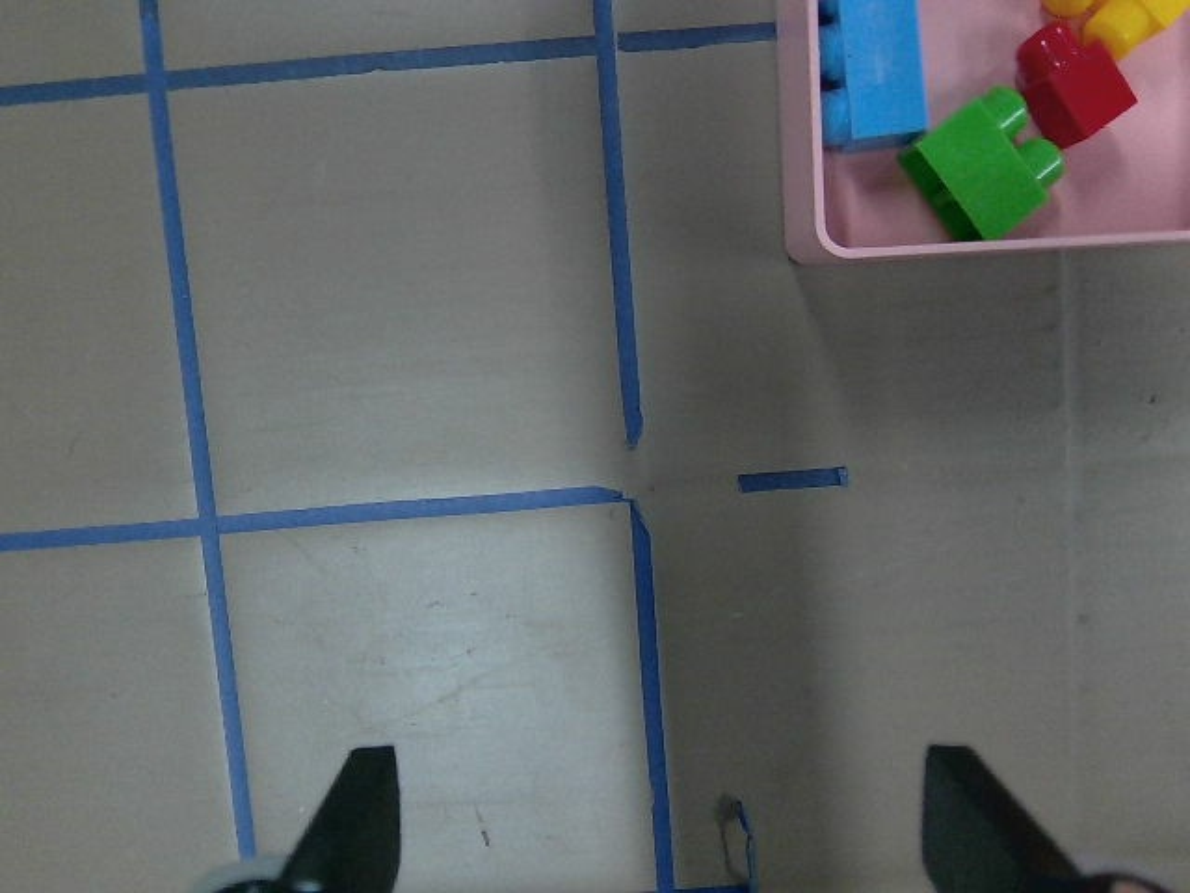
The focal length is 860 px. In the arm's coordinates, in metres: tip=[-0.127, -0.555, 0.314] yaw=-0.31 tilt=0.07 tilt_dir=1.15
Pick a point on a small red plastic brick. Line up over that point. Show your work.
Small red plastic brick: pixel (1075, 92)
Spot straight below the gripper: (623, 525)
Gap right in the picture ~ 0.226 m
Gap up in the picture ~ 0.215 m
Picture right, in the arm's axes = (cos(yaw), sin(yaw)) = (cos(-0.31), sin(-0.31)) = (0.952, -0.305)
Picture up, in the arm's axes = (-sin(yaw), cos(yaw)) = (0.305, 0.952)
Move = gap right * picture right + gap up * picture up = 0.226 * (0.952, -0.305) + 0.215 * (0.305, 0.952) = (0.281, 0.136) m
Target = tip + move = (-0.127, -0.555) + (0.281, 0.136) = (0.154, -0.419) m
Length of the move = sqrt(0.281**2 + 0.136**2) = 0.312 m
Already lined up (within 0.02 m)? 0.312 >= 0.02, so no
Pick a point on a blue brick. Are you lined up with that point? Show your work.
Blue brick: pixel (869, 38)
Spot straight below the gripper: (623, 525)
Gap right in the picture ~ 0.124 m
Gap up in the picture ~ 0.242 m
Picture right, in the arm's axes = (cos(yaw), sin(yaw)) = (cos(-0.31), sin(-0.31)) = (0.952, -0.305)
Picture up, in the arm's axes = (-sin(yaw), cos(yaw)) = (0.305, 0.952)
Move = gap right * picture right + gap up * picture up = 0.124 * (0.952, -0.305) + 0.242 * (0.305, 0.952) = (0.192, 0.193) m
Target = tip + move = (-0.127, -0.555) + (0.192, 0.193) = (0.065, -0.362) m
Length of the move = sqrt(0.192**2 + 0.193**2) = 0.272 m
Lined up (within 0.02 m)? 0.272 >= 0.02, so no
